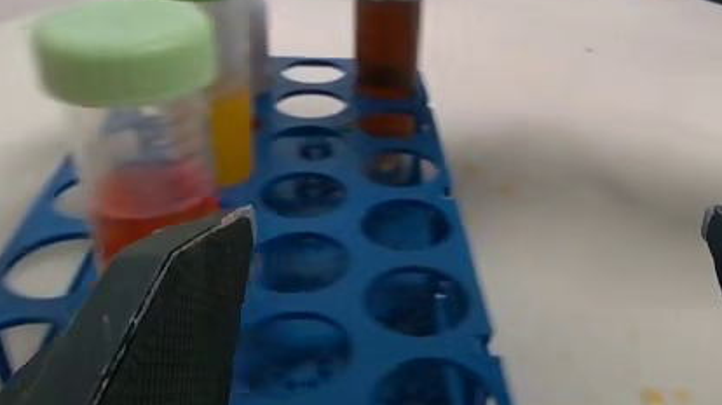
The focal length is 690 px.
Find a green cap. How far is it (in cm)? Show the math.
Location: (121, 51)
Edge pixels: (37, 59), (213, 44)
Size in pixels = √((213 - 37)² + (59 - 44)²) = 177 px
Actual size ≈ 3.2 cm
Distance from the camera = focal length · actual size / size in pixels = 690 · 3.2 / 177 = 12.5 cm
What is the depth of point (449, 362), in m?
0.158
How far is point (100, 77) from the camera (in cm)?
12.4
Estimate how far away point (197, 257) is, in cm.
8.1
